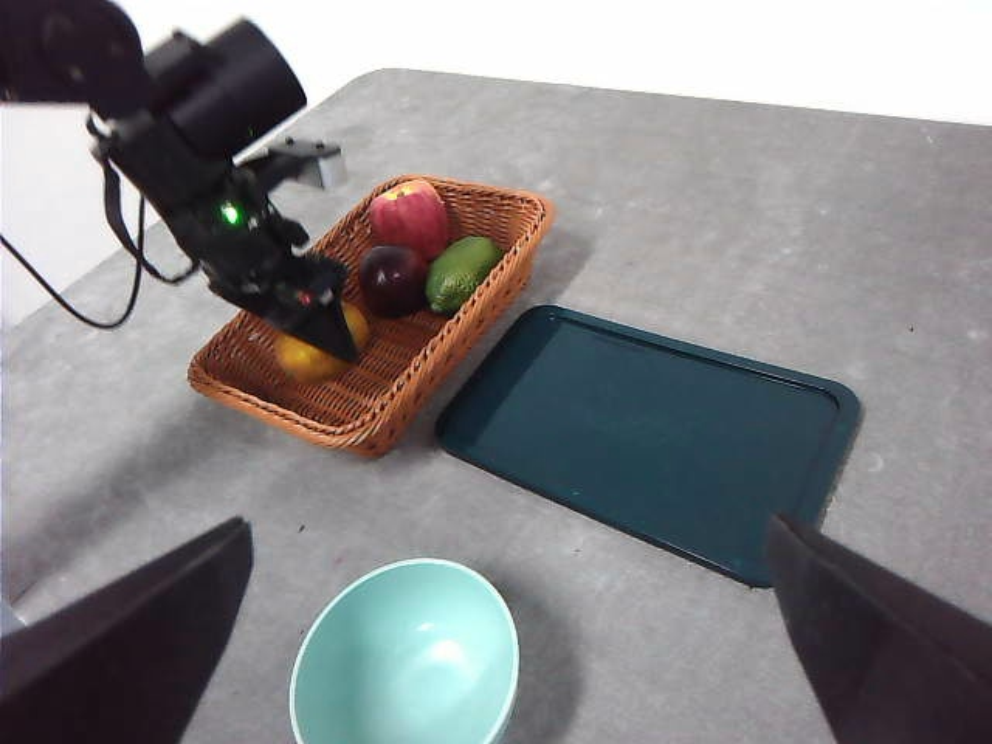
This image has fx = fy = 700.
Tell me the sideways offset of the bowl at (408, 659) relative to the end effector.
left 5.9 cm
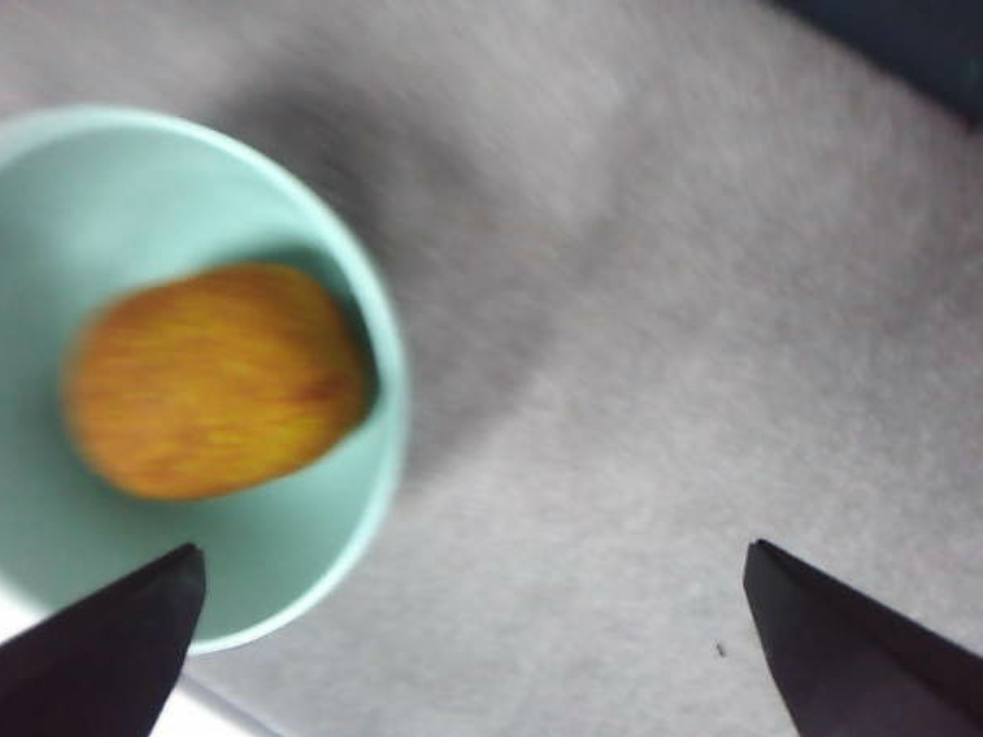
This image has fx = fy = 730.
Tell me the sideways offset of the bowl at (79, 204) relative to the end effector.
left 9.5 cm
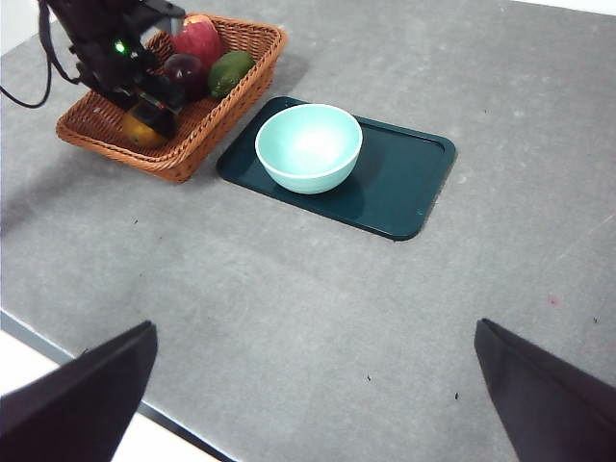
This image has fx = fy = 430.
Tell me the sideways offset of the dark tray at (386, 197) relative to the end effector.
right 8.0 cm
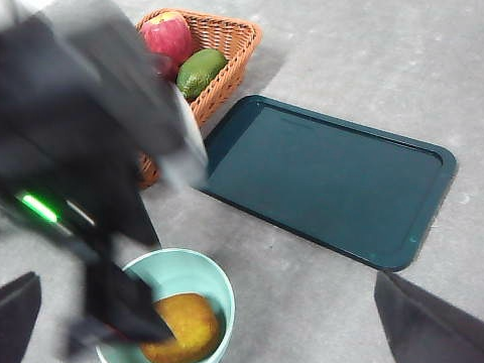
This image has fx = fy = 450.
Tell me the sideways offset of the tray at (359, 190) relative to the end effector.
right 15.8 cm
